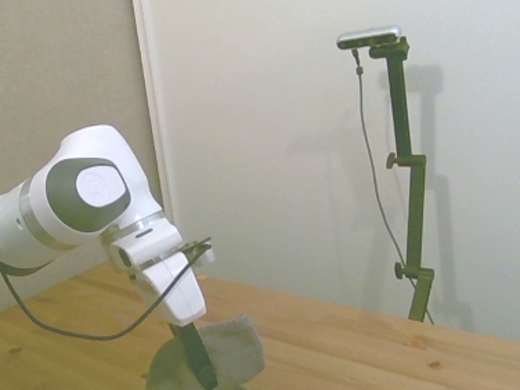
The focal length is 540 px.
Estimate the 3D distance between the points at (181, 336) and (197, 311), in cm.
8.4
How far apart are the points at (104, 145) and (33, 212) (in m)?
0.124
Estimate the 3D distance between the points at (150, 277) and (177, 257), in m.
0.037
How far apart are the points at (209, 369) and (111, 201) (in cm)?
24.9
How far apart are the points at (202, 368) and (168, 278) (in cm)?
15.2
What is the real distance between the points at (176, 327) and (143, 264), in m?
0.105
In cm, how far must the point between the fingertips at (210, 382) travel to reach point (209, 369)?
2.0
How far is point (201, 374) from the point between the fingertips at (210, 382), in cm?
2.2
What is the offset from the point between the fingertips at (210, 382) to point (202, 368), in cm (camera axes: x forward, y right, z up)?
-1.1, -1.0, 2.1
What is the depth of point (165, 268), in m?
0.593
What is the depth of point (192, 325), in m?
0.665
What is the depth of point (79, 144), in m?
0.631
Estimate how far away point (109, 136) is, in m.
0.659
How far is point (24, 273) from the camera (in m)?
0.646
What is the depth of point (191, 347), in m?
0.665
